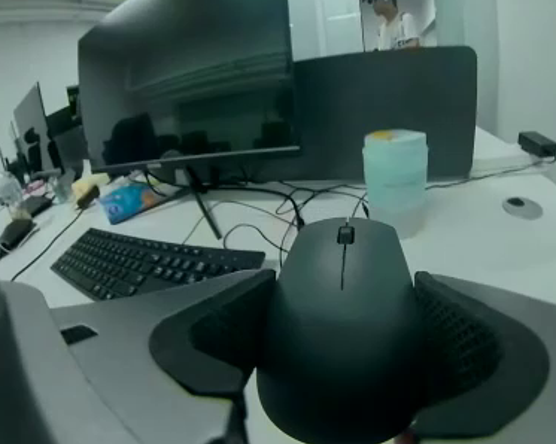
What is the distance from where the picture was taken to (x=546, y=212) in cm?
21.5

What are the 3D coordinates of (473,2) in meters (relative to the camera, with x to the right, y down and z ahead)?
(1.717, -1.973, 0.900)

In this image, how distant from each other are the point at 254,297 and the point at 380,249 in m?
0.06

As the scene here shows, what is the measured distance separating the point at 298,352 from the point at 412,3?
143.97 inches

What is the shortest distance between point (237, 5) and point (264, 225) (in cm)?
35.7

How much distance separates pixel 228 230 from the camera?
0.41m

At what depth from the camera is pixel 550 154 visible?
0.24m

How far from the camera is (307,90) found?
34.9 centimetres

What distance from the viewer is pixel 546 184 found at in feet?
0.83

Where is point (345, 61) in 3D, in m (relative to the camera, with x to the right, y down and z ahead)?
(0.100, -0.260, 0.295)

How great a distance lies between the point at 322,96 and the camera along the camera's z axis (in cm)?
34.5

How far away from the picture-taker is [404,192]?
0.24 meters

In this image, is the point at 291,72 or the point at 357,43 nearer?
the point at 291,72

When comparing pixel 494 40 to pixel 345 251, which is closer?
pixel 345 251

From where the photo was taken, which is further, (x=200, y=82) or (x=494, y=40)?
(x=494, y=40)

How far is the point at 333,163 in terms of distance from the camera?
422 mm

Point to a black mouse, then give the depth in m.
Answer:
(343, 330), 0.084 m

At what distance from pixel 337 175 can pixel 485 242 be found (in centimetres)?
29.2

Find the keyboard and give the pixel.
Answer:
(152,262)
